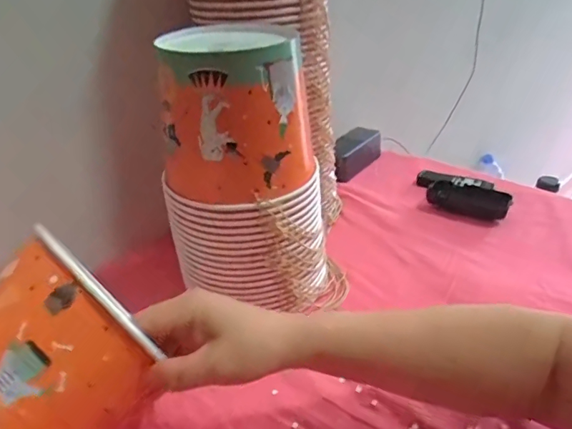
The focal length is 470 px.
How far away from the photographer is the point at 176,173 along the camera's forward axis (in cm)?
44.1

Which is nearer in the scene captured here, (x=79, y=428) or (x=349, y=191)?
(x=79, y=428)

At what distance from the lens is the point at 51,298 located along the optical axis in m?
0.291

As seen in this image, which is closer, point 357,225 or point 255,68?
point 255,68

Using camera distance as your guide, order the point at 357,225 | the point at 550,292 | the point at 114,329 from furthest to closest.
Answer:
the point at 357,225
the point at 550,292
the point at 114,329

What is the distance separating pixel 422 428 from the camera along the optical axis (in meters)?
0.383

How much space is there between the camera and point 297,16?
51.4cm

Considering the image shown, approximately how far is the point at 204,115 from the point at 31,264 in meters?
0.178

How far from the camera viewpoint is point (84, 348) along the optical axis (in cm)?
28.8

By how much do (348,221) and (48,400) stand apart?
46.9 cm

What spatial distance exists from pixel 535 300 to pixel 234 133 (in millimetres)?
370

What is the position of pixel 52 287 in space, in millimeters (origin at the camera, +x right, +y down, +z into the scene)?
(-146, 45, 294)

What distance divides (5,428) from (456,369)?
298 mm

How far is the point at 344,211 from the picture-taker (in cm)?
69.0

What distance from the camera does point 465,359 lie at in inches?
13.46

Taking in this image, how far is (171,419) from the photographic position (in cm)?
40.6

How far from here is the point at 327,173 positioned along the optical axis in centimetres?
63.8

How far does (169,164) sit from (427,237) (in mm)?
356

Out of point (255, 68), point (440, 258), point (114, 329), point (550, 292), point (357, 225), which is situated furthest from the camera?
point (357, 225)

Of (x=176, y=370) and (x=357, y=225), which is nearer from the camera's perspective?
(x=176, y=370)

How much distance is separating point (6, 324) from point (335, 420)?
263 millimetres

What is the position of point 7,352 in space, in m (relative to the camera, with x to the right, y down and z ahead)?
(-0.166, 0.082, 0.280)

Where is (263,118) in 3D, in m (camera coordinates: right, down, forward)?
(-0.019, -0.083, 0.404)
